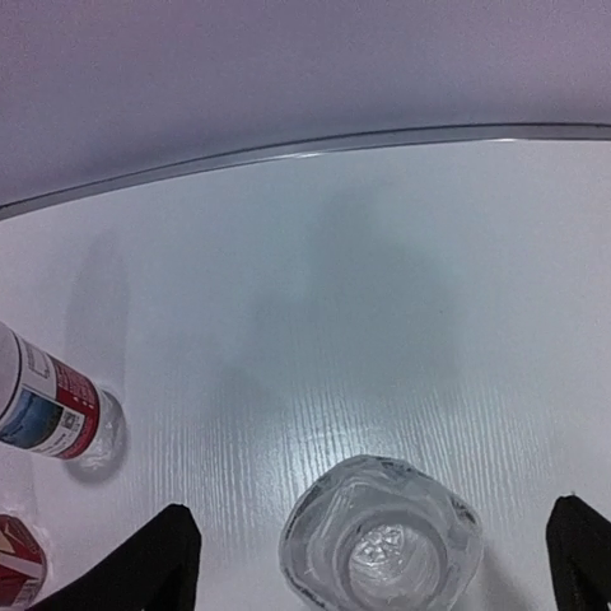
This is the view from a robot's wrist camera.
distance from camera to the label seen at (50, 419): 21 cm
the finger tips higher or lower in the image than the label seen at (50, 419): lower
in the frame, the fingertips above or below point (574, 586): above
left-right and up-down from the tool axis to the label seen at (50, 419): 19 cm to the left, 7 cm down
